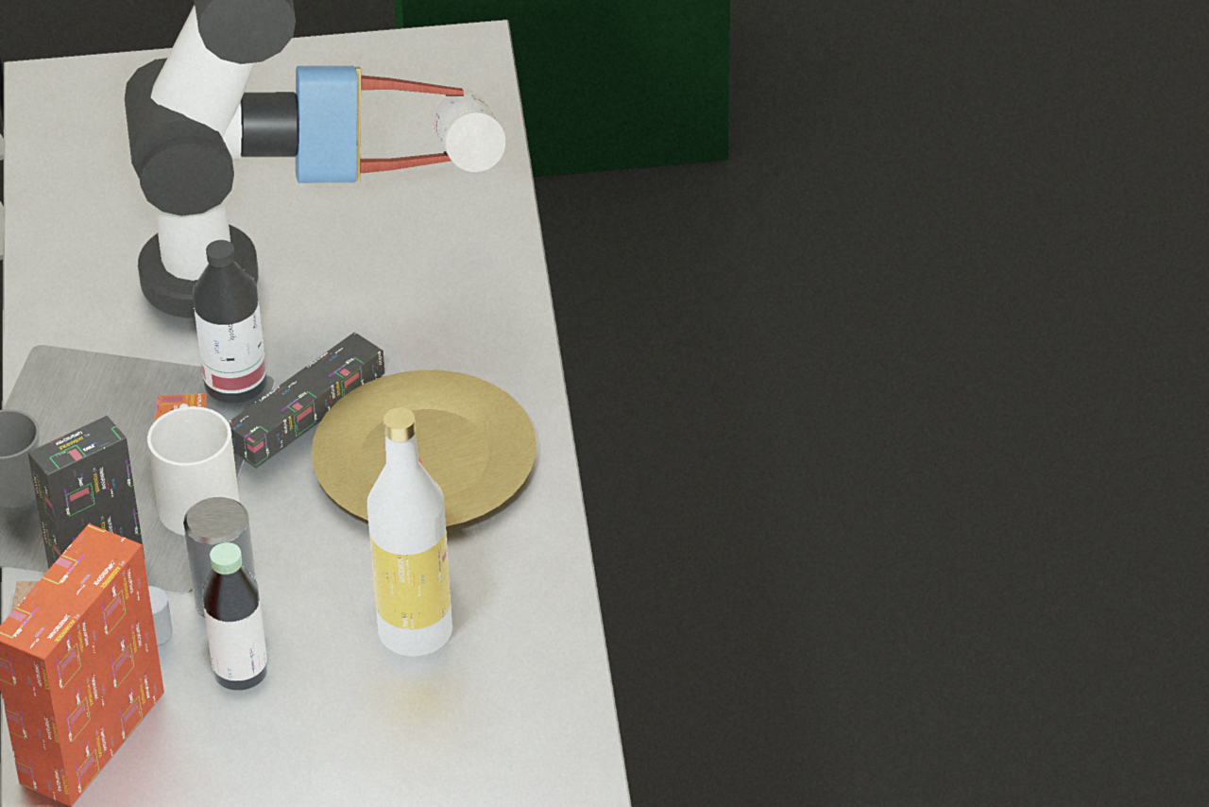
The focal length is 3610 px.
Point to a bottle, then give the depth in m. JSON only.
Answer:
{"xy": [233, 621], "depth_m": 3.567}

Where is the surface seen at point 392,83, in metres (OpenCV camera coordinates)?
(-0.232, -0.350, 3.953)

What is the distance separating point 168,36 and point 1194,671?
6.627ft

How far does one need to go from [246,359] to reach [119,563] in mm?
479

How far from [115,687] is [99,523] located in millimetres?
225

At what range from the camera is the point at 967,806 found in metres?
4.626

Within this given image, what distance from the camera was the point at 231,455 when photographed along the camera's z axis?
12.329 ft

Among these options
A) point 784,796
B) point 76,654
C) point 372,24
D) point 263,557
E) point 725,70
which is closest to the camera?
point 76,654

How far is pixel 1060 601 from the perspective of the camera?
4878 millimetres

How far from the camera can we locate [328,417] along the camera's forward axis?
153.45 inches

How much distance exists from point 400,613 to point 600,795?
280 mm

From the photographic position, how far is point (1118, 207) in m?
5.453

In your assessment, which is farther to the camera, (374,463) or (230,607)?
(374,463)

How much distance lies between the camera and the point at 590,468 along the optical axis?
5.073 metres

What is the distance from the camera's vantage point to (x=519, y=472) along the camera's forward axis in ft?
12.583

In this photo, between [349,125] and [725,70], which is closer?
[349,125]

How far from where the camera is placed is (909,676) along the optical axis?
4786 mm

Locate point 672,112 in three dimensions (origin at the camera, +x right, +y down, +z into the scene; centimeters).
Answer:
(10.2, -43.9, 546.1)
